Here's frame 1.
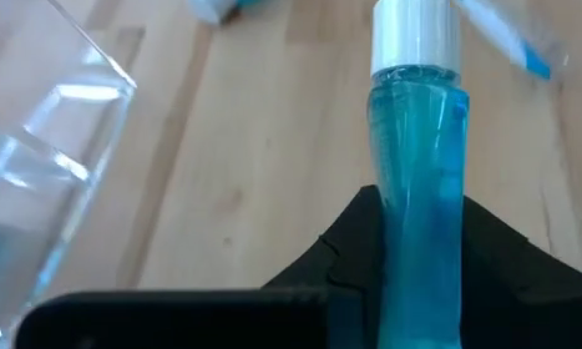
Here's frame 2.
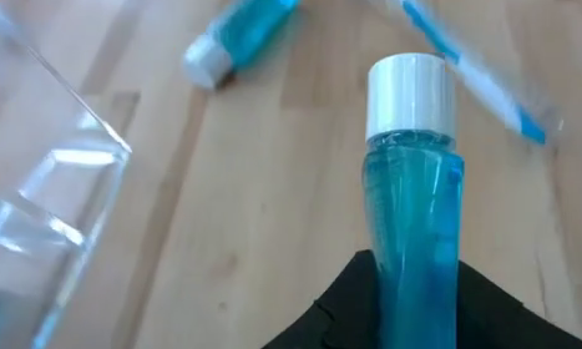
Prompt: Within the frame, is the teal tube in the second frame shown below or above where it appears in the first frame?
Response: below

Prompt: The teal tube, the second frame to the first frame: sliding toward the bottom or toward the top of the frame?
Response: toward the top

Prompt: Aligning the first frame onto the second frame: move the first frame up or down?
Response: down

